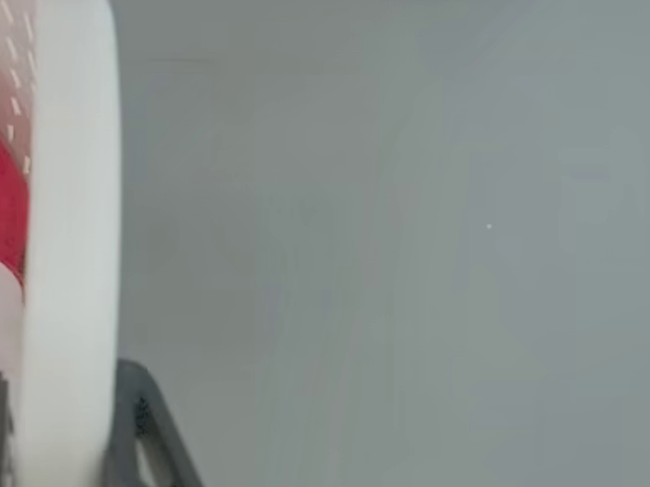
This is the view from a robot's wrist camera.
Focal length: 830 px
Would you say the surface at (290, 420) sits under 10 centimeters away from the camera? no
